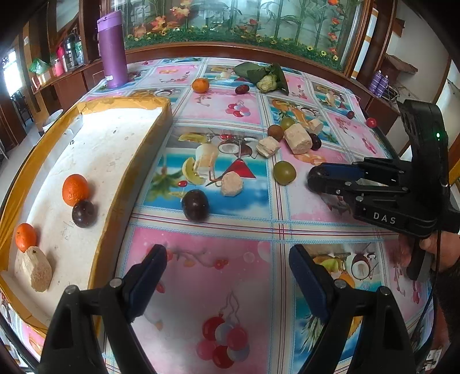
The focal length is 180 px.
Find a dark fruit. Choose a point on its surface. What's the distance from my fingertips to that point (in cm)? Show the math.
Where the fingertips would meet: pixel (226, 244), depth ≈ 13.1 cm
Dark fruit: pixel (195, 205), depth ≈ 14.0 cm
Ahead = object depth - fingertip depth = 14.0 - 13.1 = 0.9 cm
Right of the fingertips ≈ -2.5 cm
Down from the fingertips ≈ -2.9 cm
Straight-line distance = √(ahead² + right² + down²) = √(0.9² + (-2.5)² + (-2.9)²) = 3.9 cm
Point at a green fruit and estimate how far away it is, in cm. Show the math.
Pixel: (285, 173)
Opposite edges: (275, 164), (292, 181)
Apparent size = √((292 - 275)² + (181 - 164)²) = 24 px
Real size ≈ 2.5 cm
Distance = focal length × real size / apparent size = 180 × 2.5 / 24 = 18.8 cm
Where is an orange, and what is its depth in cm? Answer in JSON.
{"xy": [75, 188], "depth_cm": 12.8}
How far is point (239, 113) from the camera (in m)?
0.26
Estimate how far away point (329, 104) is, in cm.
35.0
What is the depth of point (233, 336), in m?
0.10
